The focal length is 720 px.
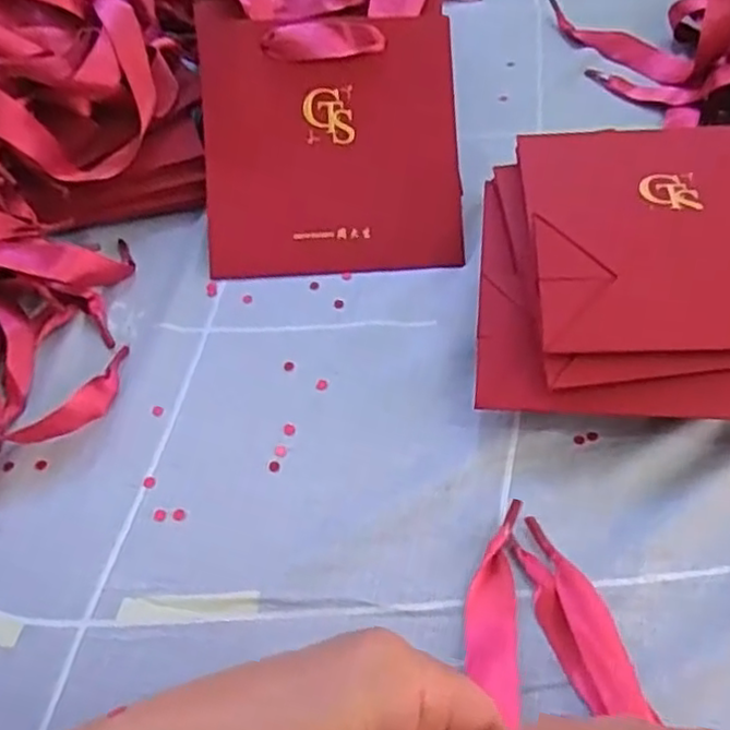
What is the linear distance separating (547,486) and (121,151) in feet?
0.990

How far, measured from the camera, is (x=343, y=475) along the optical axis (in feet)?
1.063

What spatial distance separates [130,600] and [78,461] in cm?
7.6

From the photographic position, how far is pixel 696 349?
0.306 meters

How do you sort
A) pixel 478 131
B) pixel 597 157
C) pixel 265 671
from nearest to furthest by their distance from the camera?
pixel 265 671 → pixel 597 157 → pixel 478 131

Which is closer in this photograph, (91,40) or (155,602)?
(155,602)

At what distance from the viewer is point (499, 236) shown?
363 mm

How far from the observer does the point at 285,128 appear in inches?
16.39

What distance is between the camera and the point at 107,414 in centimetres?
35.4

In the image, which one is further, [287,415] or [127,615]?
[287,415]

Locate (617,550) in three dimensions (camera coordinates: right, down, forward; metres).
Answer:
(0.106, 0.078, 0.296)

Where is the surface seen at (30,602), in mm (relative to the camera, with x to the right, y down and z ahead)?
(-139, 99, 300)

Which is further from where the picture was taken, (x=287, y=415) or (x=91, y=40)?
(x=91, y=40)

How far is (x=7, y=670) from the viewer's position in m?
0.282

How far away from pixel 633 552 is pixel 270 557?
15.3 centimetres

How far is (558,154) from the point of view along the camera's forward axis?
1.227ft

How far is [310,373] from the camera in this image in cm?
36.1

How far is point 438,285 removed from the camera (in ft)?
1.302

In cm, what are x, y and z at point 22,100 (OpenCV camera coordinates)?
(-18.1, -13.9, 40.1)

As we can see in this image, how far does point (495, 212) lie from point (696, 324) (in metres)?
0.117

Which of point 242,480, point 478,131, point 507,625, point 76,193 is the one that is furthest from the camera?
point 478,131

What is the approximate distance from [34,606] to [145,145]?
0.261 meters

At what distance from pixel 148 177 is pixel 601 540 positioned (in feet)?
1.047
